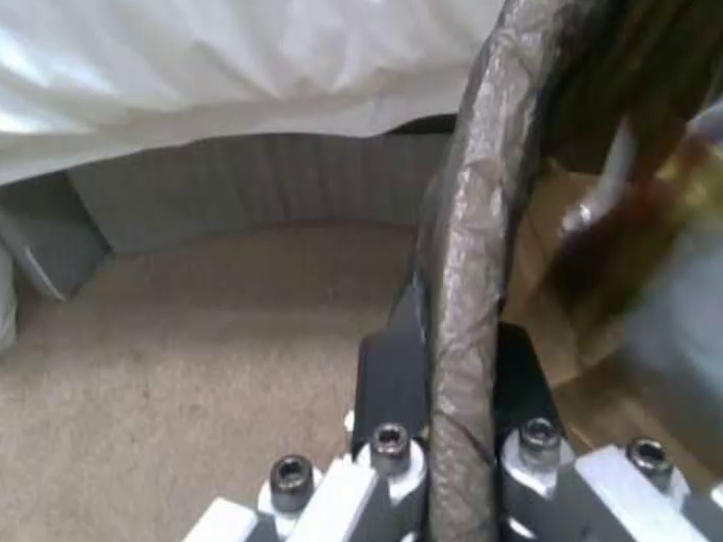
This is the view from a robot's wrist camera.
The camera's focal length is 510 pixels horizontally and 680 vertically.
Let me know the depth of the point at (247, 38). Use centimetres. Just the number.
46.2
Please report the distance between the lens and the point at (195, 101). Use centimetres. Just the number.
50.7
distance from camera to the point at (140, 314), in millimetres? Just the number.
743
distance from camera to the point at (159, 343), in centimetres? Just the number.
70.8
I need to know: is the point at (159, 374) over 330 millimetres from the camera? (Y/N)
Y.
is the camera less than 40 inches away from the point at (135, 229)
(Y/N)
Y.
